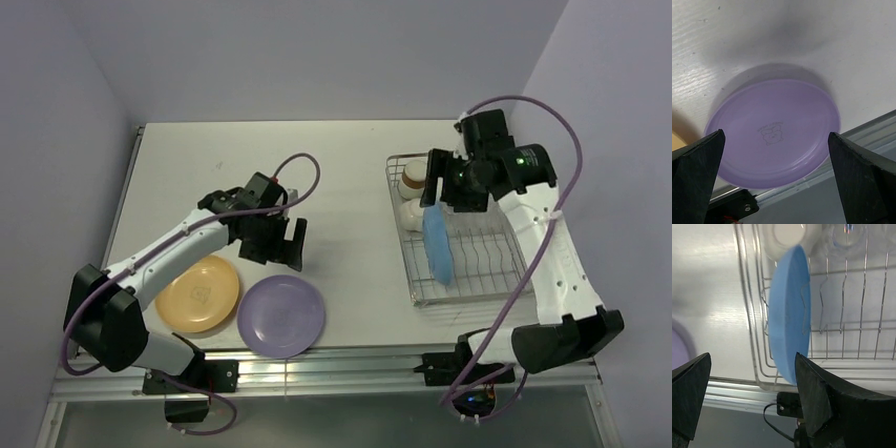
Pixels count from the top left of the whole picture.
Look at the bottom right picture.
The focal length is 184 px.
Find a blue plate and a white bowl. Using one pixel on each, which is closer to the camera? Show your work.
Blue plate: at (790, 327), depth: about 21.1 cm
White bowl: at (790, 235), depth: about 27.9 cm
Comparison: 21.1 < 27.9
Closer to the camera: blue plate
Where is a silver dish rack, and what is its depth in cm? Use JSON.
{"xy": [745, 294], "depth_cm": 39.4}
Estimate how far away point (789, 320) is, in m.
0.20
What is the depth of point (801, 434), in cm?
33.3
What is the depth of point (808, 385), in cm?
10.6
